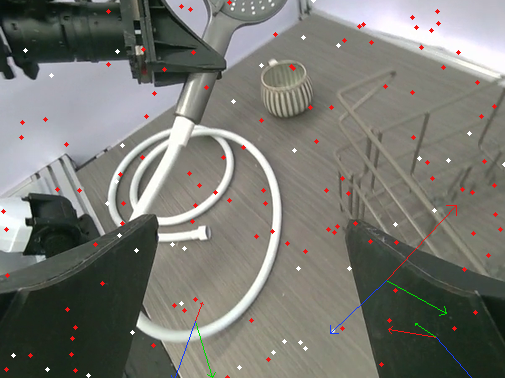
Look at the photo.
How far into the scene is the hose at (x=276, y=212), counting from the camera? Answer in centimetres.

52 centimeters, roughly.

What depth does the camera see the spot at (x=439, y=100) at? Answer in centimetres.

Somewhere near 58 centimeters.

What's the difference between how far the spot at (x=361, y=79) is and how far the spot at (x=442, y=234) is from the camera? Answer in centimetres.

Roughly 21 centimeters farther from the camera.

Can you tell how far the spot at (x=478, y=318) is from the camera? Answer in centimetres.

Maybe 6 centimeters.

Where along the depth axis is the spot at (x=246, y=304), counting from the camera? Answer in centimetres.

Roughly 45 centimeters from the viewpoint.

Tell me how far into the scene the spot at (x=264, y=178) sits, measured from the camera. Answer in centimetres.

Its depth is about 58 centimeters.

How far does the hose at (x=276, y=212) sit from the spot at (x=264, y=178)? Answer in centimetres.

I get 8 centimeters.

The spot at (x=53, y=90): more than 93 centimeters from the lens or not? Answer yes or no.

No.

